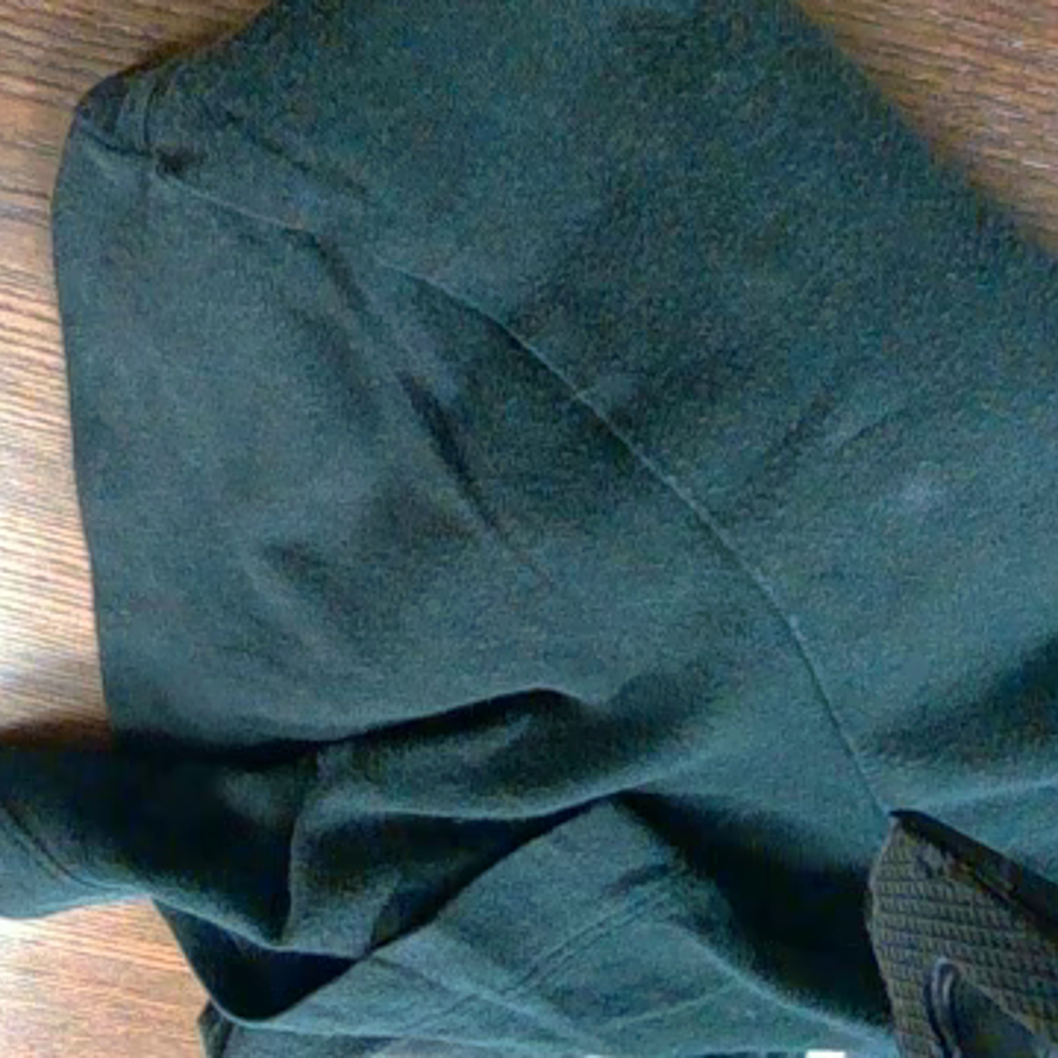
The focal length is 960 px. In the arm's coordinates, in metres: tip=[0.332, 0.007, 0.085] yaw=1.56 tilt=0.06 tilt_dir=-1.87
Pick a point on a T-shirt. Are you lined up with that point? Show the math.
T-shirt: pixel (677, 527)
Spot straight below the gripper: (441, 505)
Gap right in the image ≈ 0.043 m
Gap up in the image ≈ -0.003 m
Image right, in the arm's axes = (cos(yaw), sin(yaw)) = (cos(1.56), sin(1.56)) = (0.011, 1.000)
Image up, in the arm's axes = (-sin(yaw), cos(yaw)) = (-1.000, 0.011)
Move = gap right * image right + gap up * image up = 0.043 * (0.011, 1.000) + (-0.003) * (-1.000, 0.011) = (0.003, 0.043) m
New position = tip + move = (0.332, 0.007) + (0.003, 0.043) = (0.335, 0.050) m
Length of the move = sqrt(0.003^2 + 0.043^2) = 0.043 m
Lined up (within 0.02 m)? 0.043 >= 0.02, so no
